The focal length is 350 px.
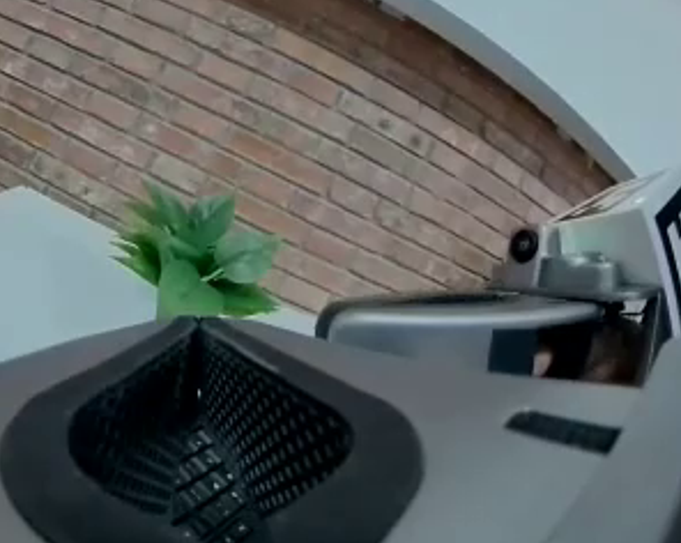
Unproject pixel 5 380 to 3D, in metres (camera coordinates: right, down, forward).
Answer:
(-0.068, 0.031, 0.056)

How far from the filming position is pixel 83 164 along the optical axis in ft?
1.826

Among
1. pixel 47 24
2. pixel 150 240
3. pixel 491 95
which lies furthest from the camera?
pixel 491 95

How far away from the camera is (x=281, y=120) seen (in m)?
0.671

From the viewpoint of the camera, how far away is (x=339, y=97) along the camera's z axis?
0.697 metres

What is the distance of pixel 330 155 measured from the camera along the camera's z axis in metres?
0.732

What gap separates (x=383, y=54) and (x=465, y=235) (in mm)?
481

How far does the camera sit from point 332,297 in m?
0.850

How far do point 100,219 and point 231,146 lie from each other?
0.331 metres

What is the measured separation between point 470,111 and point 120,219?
2.793 ft

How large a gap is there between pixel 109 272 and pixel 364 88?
0.633 m

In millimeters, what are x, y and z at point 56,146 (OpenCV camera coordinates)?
(-576, -232, 520)

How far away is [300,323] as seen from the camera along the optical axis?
769 millimetres

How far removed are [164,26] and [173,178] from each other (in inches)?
13.02

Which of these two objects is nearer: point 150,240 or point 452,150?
point 150,240

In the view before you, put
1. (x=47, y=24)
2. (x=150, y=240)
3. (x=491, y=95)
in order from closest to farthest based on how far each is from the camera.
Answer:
(x=150, y=240) → (x=47, y=24) → (x=491, y=95)

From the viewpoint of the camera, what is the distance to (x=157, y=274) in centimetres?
31.9

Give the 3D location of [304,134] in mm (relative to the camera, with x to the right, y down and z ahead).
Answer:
(-63, -281, 698)

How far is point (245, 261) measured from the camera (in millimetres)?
347

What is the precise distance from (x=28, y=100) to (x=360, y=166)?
757mm

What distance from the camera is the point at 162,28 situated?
1.690ft

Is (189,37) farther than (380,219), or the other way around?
(380,219)
